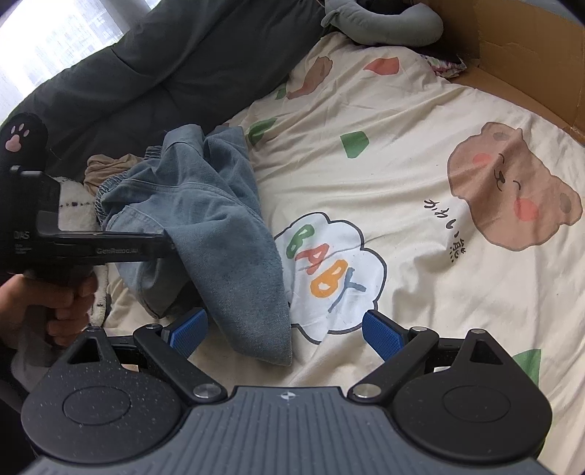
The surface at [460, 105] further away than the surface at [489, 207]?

yes

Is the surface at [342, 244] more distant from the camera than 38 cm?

no

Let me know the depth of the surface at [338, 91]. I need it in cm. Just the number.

45.6

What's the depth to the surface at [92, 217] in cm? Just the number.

47.5

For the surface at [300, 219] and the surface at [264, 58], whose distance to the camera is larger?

surface at [264, 58]

